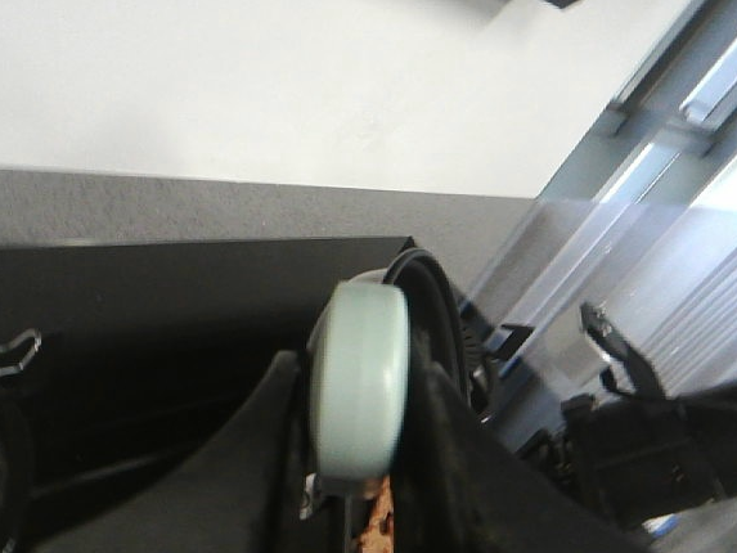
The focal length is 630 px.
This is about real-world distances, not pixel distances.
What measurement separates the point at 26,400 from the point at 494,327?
51.7 centimetres

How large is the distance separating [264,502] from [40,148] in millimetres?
548

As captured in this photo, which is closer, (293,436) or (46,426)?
(293,436)

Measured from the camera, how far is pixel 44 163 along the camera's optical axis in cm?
54.3

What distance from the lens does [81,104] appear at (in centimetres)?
52.1

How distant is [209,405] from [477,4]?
1.705 ft

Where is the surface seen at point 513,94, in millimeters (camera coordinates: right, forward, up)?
(198, 855, 247)

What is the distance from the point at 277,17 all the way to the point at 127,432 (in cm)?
37.5

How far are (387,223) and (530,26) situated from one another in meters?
0.297

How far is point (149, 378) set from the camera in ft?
1.406

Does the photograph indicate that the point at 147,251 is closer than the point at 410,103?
Yes

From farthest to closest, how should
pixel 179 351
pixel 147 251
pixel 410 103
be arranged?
1. pixel 410 103
2. pixel 147 251
3. pixel 179 351

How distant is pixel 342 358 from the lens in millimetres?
101

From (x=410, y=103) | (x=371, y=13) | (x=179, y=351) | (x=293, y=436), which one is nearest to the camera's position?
(x=293, y=436)

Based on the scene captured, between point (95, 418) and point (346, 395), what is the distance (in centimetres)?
33.7

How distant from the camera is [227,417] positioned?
434 millimetres

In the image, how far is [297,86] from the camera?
634 millimetres

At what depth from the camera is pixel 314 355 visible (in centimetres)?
10.7

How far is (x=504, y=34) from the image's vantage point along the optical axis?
755 millimetres

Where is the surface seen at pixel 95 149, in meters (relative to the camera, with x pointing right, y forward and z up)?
(-0.243, 0.561, 0.113)

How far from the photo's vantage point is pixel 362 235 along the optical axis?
74.7cm

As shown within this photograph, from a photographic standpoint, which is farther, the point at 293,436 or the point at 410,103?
the point at 410,103

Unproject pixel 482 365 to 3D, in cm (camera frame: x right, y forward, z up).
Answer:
(10.9, 60.7, -8.5)
